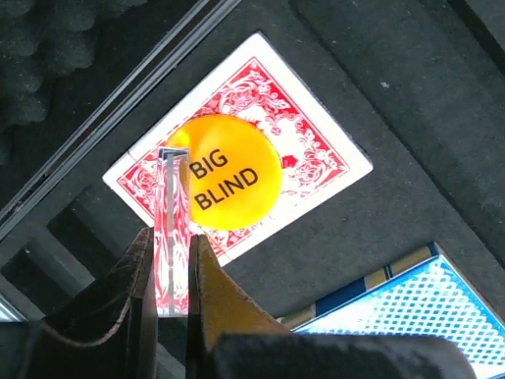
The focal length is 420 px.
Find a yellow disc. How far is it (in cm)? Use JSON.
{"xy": [234, 159], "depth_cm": 16.3}
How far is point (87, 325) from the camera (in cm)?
6.9
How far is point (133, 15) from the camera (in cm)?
15.2
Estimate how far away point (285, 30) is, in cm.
14.6
